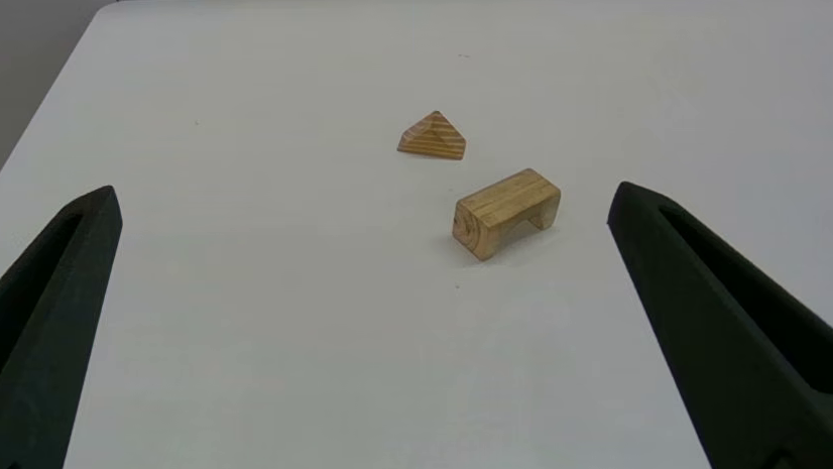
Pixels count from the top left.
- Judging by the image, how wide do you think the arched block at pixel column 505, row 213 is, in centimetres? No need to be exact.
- 3 centimetres, roughly.
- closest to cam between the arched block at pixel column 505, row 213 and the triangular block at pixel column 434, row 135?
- That's the arched block.
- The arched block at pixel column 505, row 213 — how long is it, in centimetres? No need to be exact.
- around 7 centimetres
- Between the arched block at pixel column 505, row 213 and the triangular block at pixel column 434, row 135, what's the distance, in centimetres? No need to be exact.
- About 11 centimetres, straight-line.
